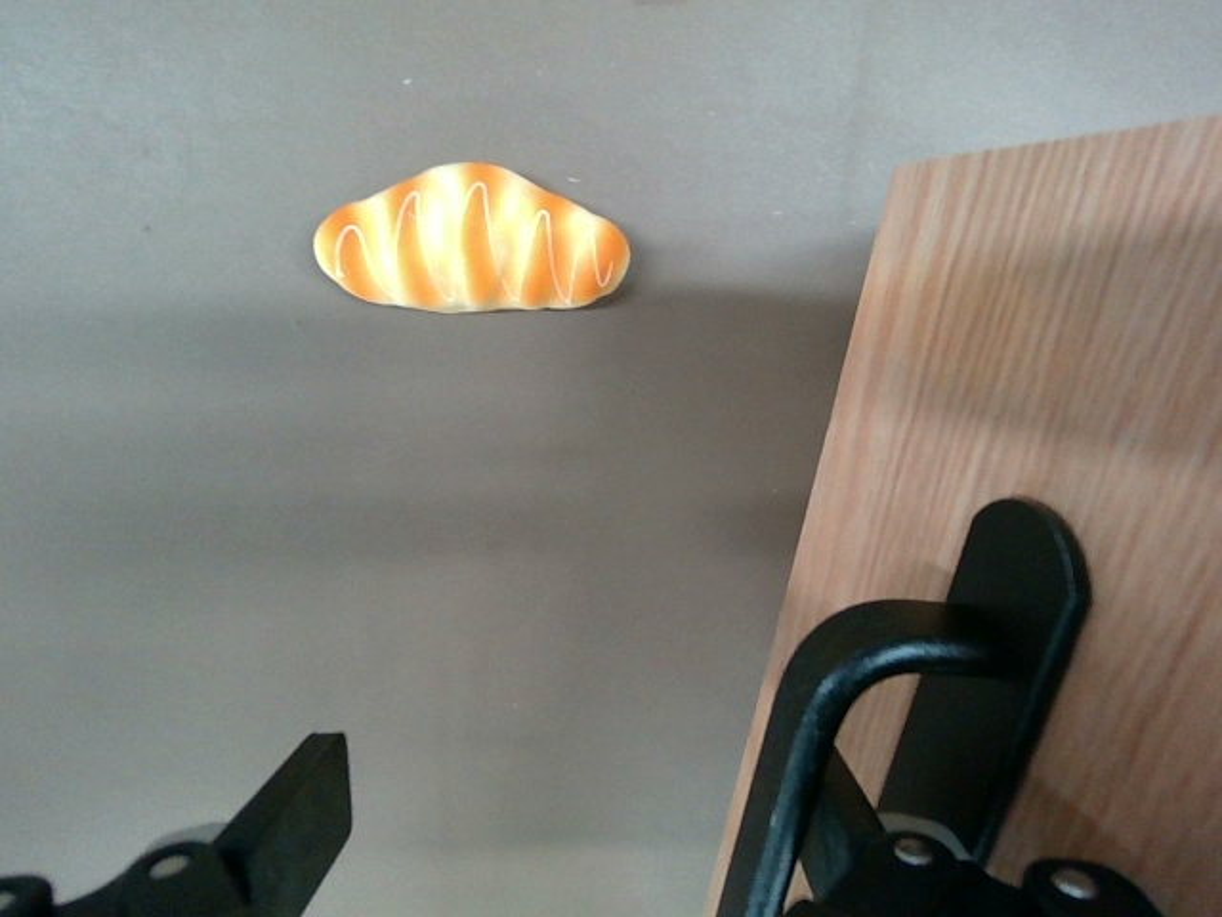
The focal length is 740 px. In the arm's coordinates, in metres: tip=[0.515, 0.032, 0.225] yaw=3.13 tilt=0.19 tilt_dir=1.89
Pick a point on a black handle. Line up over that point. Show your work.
Black handle: pixel (812, 684)
Where the gripper would land: (562, 423)
Offset right in the image ≈ 0.044 m
Offset up in the image ≈ 0.027 m (as if seen from straight overhead; perspective puts the point's pixel below the landing spot)
Image right, in the arm's axes = (cos(yaw), sin(yaw)) = (cos(3.13), sin(3.13)) = (-1.000, 0.012)
Image up, in the arm's axes = (-sin(yaw), cos(yaw)) = (-0.012, -1.000)
Move = offset right × image right + offset up × image up = 0.044 × (-1.000, 0.012) + 0.027 × (-0.012, -1.000) = (-0.044, -0.026) m
Target = tip + move = (0.515, 0.032) + (-0.044, -0.026) = (0.471, 0.006) m
Length of the move = √((-0.044)² + (-0.026)²) = 0.051 m
Lined up to begin with (within 0.02 m)? 0.051 ≥ 0.02, so no
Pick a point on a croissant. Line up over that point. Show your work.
Croissant: pixel (472, 235)
Where the gripper would land: (562, 423)
Offset right in the image ≈ -0.034 m
Offset up in the image ≈ 0.093 m
Image right, in the arm's axes = (cos(yaw), sin(yaw)) = (cos(3.13), sin(3.13)) = (-1.000, 0.012)
Image up, in the arm's axes = (-sin(yaw), cos(yaw)) = (-0.012, -1.000)
Move = offset right × image right + offset up × image up = -0.034 × (-1.000, 0.012) + 0.093 × (-0.012, -1.000) = (0.033, -0.093) m
Target = tip + move = (0.515, 0.032) + (0.033, -0.093) = (0.548, -0.061) m
Length of the move = √(0.033² + (-0.093)²) = 0.099 m
Lined up to begin with (within 0.02 m)? 0.099 ≥ 0.02, so no
